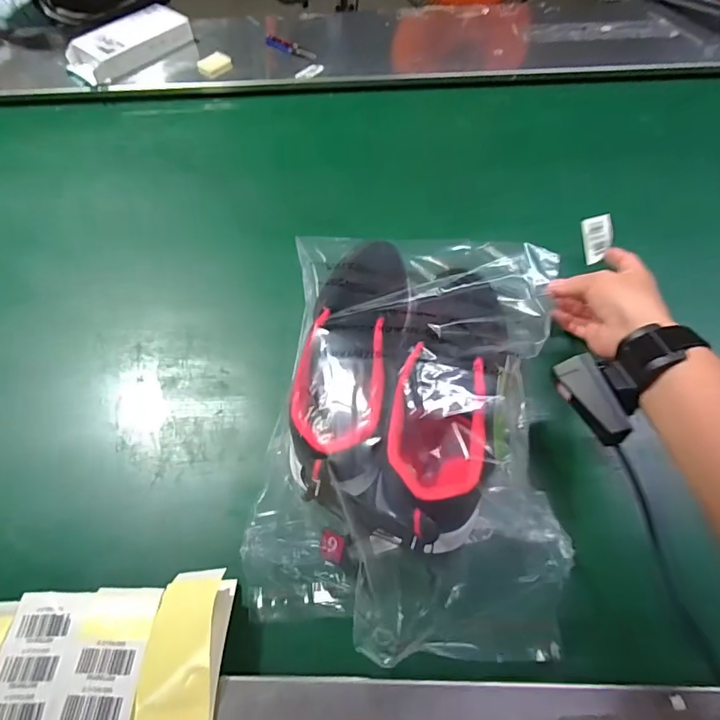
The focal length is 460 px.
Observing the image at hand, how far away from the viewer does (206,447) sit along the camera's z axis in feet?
1.414

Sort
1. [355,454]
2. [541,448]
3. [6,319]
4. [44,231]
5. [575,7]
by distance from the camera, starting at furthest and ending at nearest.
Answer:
[575,7]
[44,231]
[6,319]
[541,448]
[355,454]

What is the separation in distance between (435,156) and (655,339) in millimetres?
530

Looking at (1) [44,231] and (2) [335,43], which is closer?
(1) [44,231]

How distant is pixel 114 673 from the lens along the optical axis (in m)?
0.319

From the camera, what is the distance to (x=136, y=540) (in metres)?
0.401

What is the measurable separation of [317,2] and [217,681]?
1384 mm

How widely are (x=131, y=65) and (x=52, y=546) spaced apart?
743mm

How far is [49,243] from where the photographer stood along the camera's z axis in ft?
1.952

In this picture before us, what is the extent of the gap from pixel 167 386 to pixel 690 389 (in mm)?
444

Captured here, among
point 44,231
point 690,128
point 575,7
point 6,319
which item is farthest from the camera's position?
point 575,7

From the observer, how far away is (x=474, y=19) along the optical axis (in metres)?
0.814

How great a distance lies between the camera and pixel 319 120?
26.99 inches

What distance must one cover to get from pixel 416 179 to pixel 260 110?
0.896 feet

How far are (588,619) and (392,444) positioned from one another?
0.605ft

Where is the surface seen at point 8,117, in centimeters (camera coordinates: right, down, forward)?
(-59.5, -41.1, 72.6)

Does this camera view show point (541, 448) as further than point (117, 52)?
No

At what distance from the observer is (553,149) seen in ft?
2.431

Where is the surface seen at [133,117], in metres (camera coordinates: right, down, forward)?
(-0.369, -0.394, 0.704)

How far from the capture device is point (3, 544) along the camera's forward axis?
396 mm

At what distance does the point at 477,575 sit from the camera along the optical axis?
37.0 cm

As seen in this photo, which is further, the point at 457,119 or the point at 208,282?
the point at 457,119

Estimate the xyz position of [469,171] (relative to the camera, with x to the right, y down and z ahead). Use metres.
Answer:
(0.184, -0.322, 0.760)
